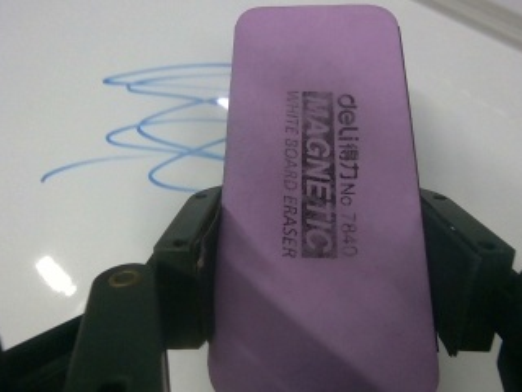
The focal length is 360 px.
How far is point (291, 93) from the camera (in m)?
0.09
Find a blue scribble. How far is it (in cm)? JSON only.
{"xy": [180, 84], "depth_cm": 16.2}
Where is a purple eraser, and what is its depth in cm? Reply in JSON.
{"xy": [325, 329], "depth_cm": 7.7}
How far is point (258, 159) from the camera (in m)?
0.09
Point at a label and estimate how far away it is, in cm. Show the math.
Position in the image: (322, 129)
Edge pixels: (319, 257), (321, 92)
Apparent size = sqrt((321 - 319)**2 + (257 - 92)**2) = 165 px
Physical size ~ 4.3 cm
Distance from the camera = focal length * physical size / apparent size = 360 * 4.3 / 165 = 9.4 cm
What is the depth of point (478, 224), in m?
0.08
